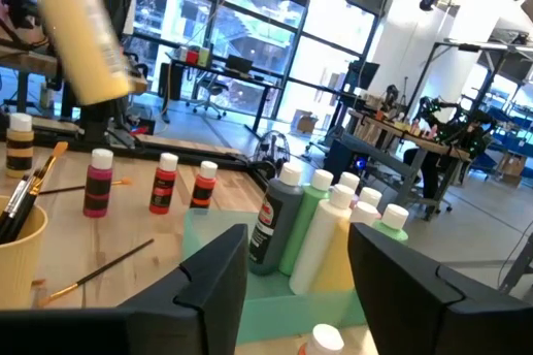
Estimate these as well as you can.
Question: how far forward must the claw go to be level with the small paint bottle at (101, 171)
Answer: It's 0.350 m.

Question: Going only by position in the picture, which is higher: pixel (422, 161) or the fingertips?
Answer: In the picture, pixel (422, 161) appears higher than the fingertips.

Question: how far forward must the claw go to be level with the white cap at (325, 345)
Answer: It's 0.103 m.

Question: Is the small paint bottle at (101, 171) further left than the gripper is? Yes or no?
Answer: Yes

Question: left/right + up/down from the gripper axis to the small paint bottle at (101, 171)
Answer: You'd move 0.256 m to the left and 0.096 m down.

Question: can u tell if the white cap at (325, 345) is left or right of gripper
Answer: It's right for the white cap at (325, 345).

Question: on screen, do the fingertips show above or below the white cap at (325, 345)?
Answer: The fingertips appear above the white cap at (325, 345) in the photo.

